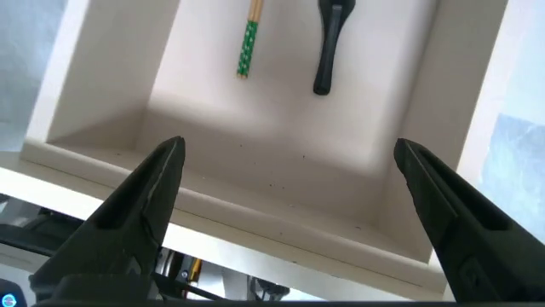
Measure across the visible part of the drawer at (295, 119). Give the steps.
Actual span ≈ 35.1 cm
Edge pixels: (46, 72), (463, 151)
Span in the image = sqrt((463 - 46)^2 + (151 - 72)^2) = 424 px
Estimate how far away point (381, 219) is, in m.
0.336
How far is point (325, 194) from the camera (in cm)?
36.4
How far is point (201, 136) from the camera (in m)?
0.373
